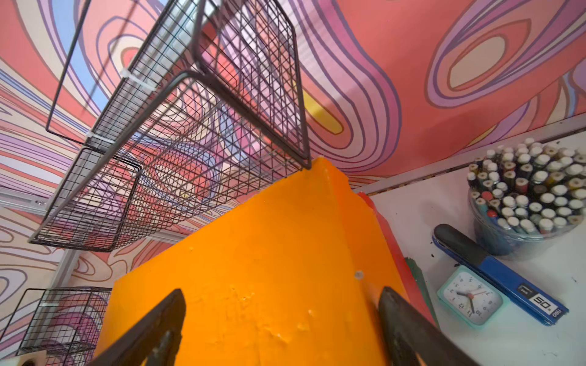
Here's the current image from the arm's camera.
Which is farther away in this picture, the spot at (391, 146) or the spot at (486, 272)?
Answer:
That would be the spot at (391, 146).
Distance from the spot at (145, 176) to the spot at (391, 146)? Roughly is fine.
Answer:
My estimate is 525 mm.
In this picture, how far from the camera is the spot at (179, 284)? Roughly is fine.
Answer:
Roughly 200 mm.
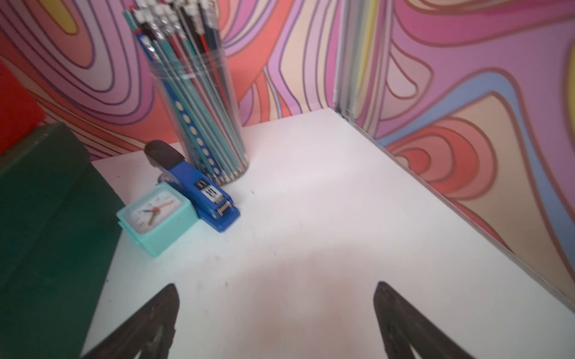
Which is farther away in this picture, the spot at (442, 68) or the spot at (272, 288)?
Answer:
That would be the spot at (442, 68).
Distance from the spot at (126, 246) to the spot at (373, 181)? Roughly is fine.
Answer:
My estimate is 305 mm.
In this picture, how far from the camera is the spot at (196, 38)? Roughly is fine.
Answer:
Roughly 187 mm.
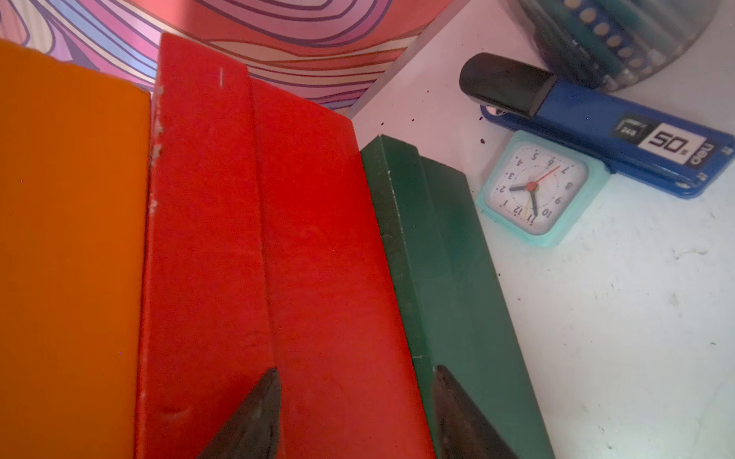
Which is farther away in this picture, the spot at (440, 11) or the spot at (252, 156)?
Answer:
That would be the spot at (440, 11).
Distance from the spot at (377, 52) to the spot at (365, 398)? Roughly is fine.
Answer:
My estimate is 365 mm.
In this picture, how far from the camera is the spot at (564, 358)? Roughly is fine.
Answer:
Roughly 201 mm.
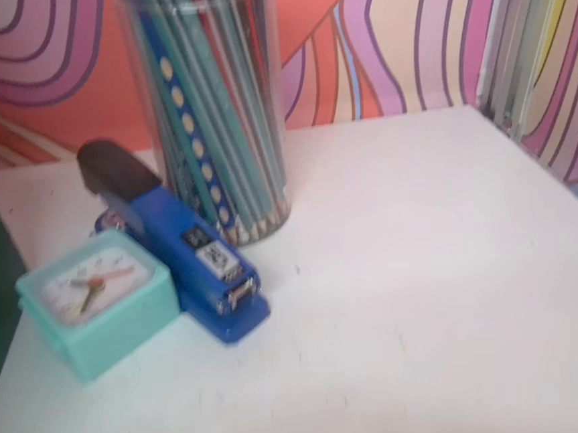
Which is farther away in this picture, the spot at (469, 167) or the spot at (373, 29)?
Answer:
That would be the spot at (373, 29).
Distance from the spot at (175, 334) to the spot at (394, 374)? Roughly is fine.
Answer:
My estimate is 115 mm.
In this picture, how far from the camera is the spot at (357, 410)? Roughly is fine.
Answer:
Roughly 196 mm.
